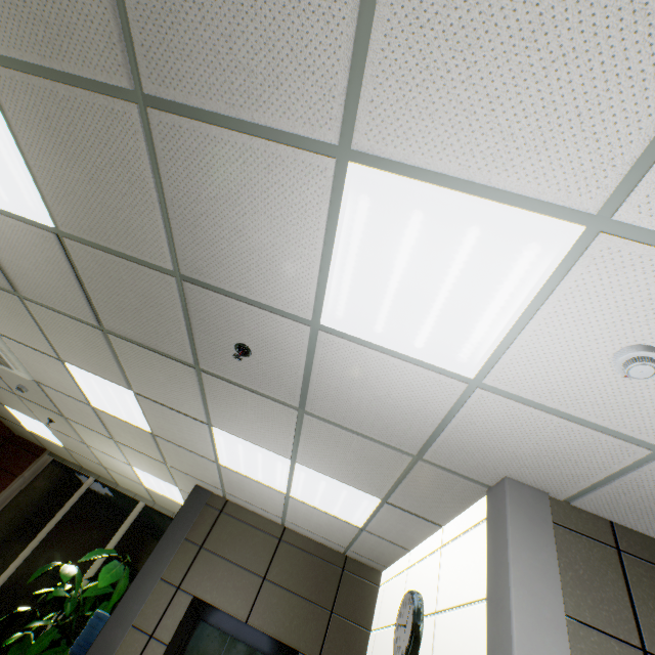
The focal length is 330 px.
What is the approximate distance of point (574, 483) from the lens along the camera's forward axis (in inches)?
84.4

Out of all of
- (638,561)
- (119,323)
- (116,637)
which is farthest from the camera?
(116,637)

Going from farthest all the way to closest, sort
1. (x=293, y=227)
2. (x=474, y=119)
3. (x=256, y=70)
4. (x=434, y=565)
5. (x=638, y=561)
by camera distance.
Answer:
(x=434, y=565) > (x=638, y=561) > (x=293, y=227) > (x=256, y=70) > (x=474, y=119)

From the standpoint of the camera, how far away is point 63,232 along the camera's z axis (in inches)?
92.8

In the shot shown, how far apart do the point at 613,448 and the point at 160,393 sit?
3795mm

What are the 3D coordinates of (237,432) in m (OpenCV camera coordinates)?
(-0.94, 1.11, 3.46)

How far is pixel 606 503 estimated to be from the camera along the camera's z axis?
2.16m

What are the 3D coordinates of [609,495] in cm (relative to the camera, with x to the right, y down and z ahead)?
(181, 108, 211)

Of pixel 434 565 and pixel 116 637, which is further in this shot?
pixel 116 637

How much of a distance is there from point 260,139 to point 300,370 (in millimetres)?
1499

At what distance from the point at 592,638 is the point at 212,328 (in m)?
2.93

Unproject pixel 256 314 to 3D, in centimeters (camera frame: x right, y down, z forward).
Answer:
(-47, -9, 218)

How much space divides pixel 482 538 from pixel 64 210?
3718mm

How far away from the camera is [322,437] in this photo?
290 centimetres

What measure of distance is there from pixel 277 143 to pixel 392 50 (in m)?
0.56

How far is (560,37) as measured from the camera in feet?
3.13

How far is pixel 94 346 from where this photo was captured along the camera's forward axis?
131 inches

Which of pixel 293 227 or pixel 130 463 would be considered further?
pixel 130 463

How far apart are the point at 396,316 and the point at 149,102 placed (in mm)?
1578

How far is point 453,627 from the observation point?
93.0 inches

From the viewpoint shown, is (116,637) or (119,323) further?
(116,637)

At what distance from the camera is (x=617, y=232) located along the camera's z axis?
1215 mm

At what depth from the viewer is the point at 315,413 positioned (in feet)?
8.86
